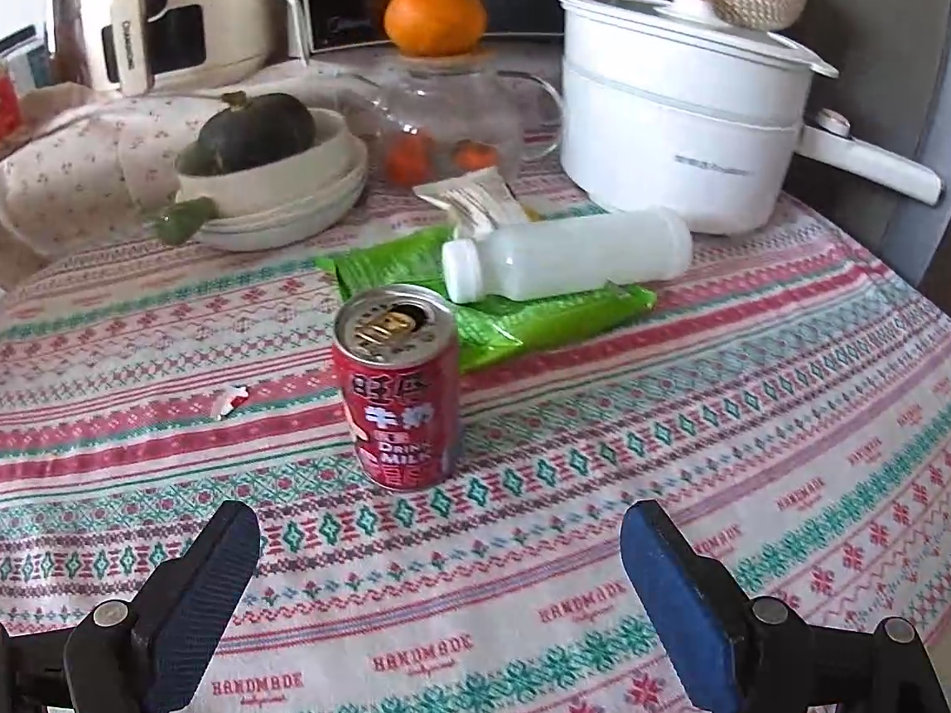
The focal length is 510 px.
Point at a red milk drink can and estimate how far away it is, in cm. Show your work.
Position in the image: (397, 387)
Edge pixels: (340, 390), (459, 386)
Size in the image = √((459 − 340)² + (390 − 386)²) = 119 px
Actual size ≈ 4.5 cm
Depth = focal length × actual size / size in the image = 510 × 4.5 / 119 = 19.3 cm
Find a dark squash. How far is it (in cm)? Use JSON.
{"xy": [266, 153], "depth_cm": 34.4}
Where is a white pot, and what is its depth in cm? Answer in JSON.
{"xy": [683, 126], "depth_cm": 30.3}
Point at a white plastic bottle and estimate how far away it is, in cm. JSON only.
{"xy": [567, 264], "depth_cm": 28.9}
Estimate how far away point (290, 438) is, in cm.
25.1
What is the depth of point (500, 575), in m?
0.201
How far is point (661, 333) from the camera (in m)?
0.300
